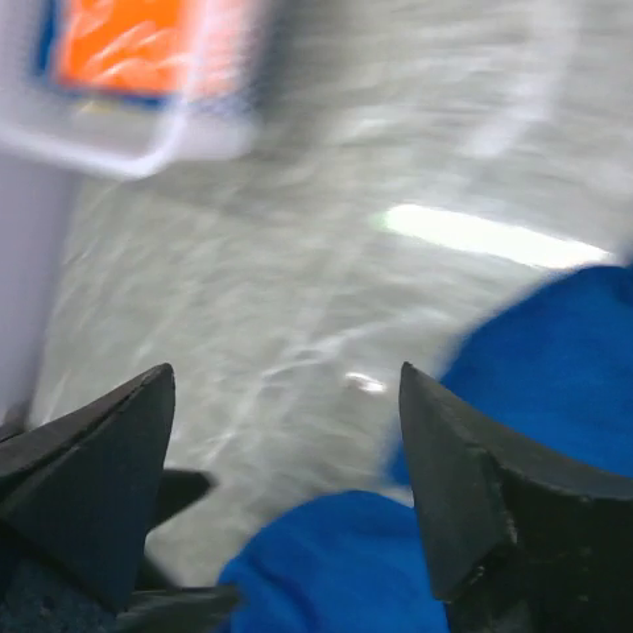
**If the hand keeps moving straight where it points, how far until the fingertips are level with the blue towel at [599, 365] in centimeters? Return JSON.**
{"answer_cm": 6.8}

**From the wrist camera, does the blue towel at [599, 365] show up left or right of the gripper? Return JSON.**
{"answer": "right"}

